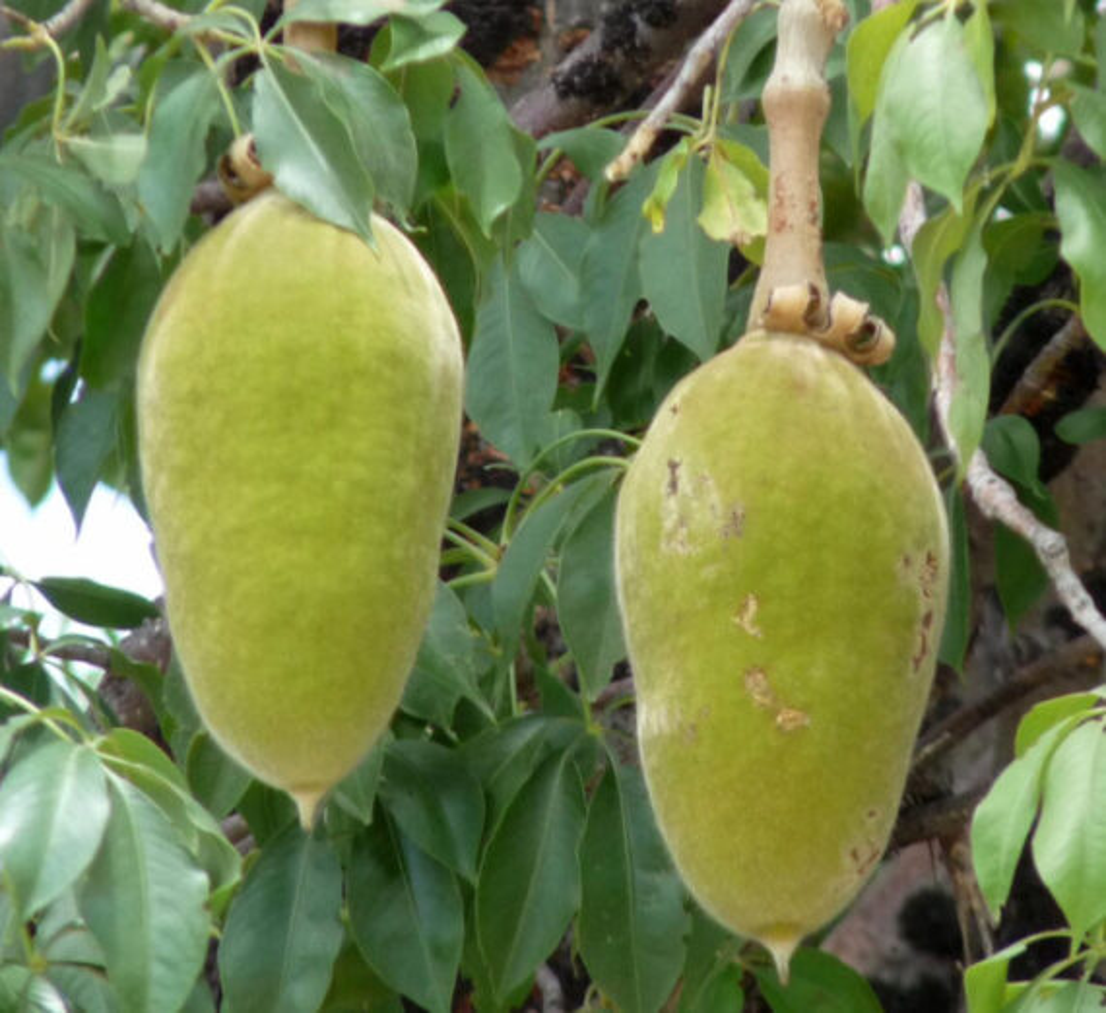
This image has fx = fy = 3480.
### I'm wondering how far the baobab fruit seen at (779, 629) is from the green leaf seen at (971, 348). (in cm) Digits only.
21.6

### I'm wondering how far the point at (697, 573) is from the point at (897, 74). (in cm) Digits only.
22.2

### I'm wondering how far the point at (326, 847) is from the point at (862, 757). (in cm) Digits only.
50.8

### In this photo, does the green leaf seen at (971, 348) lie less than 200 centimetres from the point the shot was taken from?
Yes

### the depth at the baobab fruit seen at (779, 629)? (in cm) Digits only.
98.9

